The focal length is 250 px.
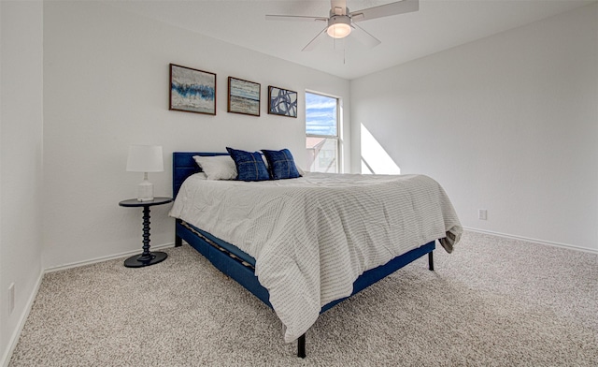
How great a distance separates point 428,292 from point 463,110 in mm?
2758

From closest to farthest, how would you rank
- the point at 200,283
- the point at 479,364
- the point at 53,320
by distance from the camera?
1. the point at 479,364
2. the point at 53,320
3. the point at 200,283

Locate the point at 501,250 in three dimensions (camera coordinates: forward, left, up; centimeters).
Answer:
(266, -213, -70)

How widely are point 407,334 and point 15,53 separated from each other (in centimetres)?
266

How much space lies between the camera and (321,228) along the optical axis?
4.07 ft

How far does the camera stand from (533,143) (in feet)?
9.57

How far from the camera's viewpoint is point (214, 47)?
10.3ft

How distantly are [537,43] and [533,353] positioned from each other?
3293 mm

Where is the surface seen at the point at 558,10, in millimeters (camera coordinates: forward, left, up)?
(2656, -2717, 1807)

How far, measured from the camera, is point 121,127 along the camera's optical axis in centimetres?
255

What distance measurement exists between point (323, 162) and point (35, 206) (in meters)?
3.75

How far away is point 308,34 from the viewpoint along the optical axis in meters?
3.04

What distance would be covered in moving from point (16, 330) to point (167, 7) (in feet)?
9.12

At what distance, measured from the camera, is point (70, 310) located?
161cm

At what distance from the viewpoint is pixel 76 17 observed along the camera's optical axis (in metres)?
2.33

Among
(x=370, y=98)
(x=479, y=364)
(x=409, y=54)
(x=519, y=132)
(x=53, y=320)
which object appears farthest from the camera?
(x=370, y=98)

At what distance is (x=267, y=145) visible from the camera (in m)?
3.71

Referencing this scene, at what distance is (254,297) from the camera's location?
177cm

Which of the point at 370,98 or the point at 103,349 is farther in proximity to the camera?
the point at 370,98

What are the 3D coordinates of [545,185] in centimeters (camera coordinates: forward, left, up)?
(285, -277, -3)

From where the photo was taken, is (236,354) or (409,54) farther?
(409,54)

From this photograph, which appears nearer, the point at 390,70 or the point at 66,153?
the point at 66,153

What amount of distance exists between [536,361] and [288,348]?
1155mm
